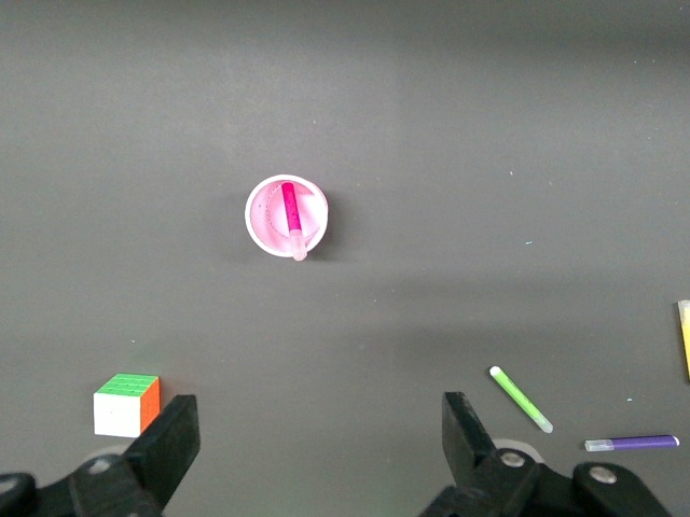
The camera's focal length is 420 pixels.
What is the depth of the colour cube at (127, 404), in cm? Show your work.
Real size ~ 8.5 cm
Edge pixels: (127, 374), (127, 436)
Size in pixels = 436 - 374 = 62 px
Depth = focal length * real size / size in pixels = 420 * 8.5 / 62 = 57.6 cm
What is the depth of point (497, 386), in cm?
60.2
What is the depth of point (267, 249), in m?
0.468
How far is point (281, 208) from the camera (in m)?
0.546
